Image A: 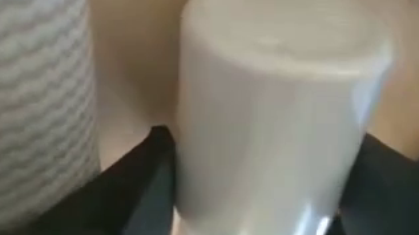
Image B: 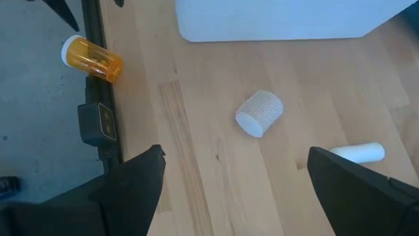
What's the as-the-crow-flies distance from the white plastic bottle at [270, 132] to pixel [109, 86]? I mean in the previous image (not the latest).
0.043 metres

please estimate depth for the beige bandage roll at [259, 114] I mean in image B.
0.311 metres

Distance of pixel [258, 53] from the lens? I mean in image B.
0.384 metres

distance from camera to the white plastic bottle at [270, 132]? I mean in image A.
0.075 metres

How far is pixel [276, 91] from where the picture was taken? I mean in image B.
0.369 metres

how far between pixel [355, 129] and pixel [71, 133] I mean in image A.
0.050 metres

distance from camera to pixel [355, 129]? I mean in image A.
0.079 metres

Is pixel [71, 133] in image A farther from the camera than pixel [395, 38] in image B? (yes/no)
No

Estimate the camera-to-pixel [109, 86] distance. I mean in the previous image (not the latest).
0.100 metres

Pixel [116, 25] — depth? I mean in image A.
0.091 metres

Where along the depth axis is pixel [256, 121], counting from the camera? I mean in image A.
0.074 metres

